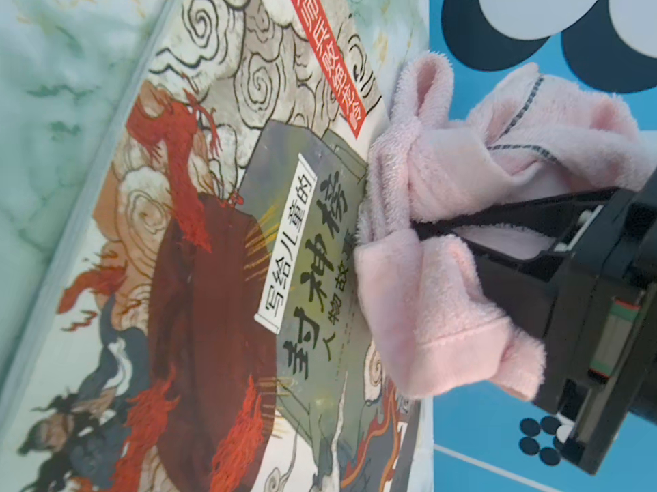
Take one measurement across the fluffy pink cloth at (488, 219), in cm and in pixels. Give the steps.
Real size ≈ 13.6 cm
Edges: (416, 399), (546, 77)
Size in pixels = sqrt((546 - 416)^2 + (399 - 77)^2) = 347 px
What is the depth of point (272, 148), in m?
0.14
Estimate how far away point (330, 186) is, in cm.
16.9
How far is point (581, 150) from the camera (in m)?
0.17
